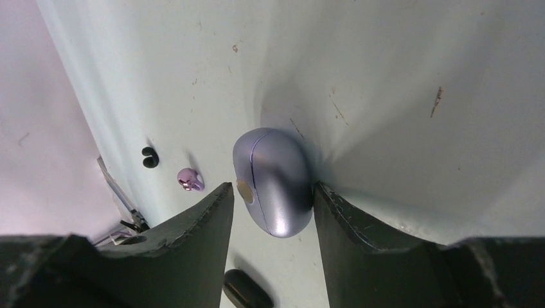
The case seen at x=273, y=182 has a width of 0.041 meters.
The length of the case seen at x=273, y=182 is about 0.060 meters.
